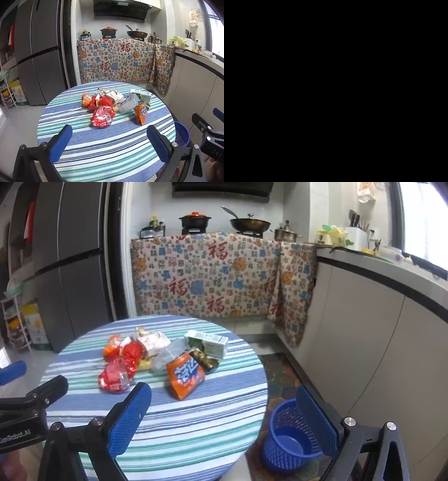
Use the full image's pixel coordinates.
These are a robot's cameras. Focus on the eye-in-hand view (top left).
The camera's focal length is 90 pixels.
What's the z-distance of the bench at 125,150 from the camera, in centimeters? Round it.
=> approx. 24 cm
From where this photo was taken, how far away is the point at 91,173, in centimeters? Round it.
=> approx. 17 cm
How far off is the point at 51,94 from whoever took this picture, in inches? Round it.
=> approx. 42 in
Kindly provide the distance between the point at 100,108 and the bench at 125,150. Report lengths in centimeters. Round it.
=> approx. 18 cm
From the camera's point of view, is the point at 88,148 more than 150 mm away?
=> yep
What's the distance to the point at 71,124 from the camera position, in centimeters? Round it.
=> approx. 33 cm
